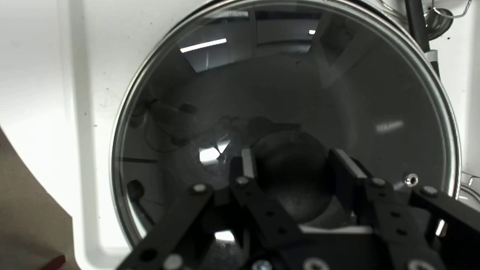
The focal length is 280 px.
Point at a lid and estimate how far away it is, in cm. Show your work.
Pixel: (292, 79)
Opposite edges: (116, 128), (446, 99)
Span in pixels = √((446 - 116)² + (128 - 99)²) = 331 px
Real span ≈ 23.2 cm
Distance = focal length × real span / span in pixels = 280 × 23.2 / 331 = 19.6 cm
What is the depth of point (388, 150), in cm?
19.6
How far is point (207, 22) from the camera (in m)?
0.191
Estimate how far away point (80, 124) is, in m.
0.306
